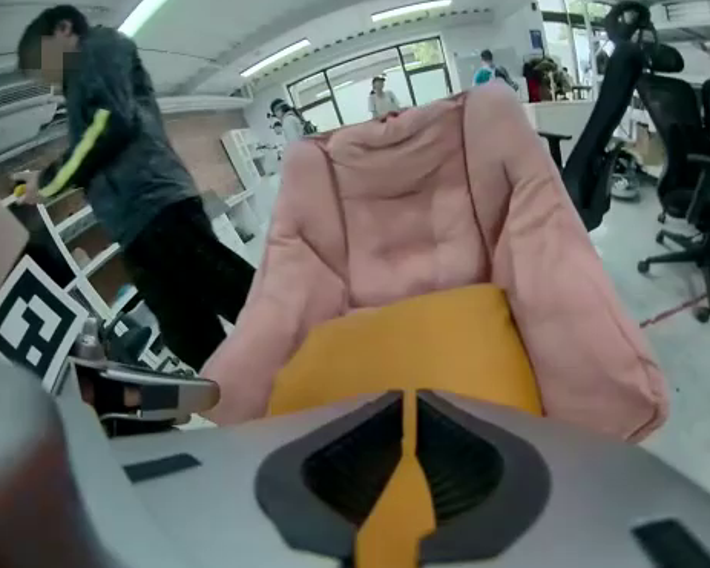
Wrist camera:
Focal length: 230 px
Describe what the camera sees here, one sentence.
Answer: A wide-angle gripper view of a pink padded chair with a yellow-orange seat in a bright room, with a person in a dark jacket standing on the left and black office chairs on the right.
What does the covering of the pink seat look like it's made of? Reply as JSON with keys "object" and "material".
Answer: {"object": "pink seat", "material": "fabric"}
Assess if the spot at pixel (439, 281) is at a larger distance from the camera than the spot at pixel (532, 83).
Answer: No.
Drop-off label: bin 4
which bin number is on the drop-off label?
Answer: Bin 4
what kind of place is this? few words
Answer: Indoor office or lab space
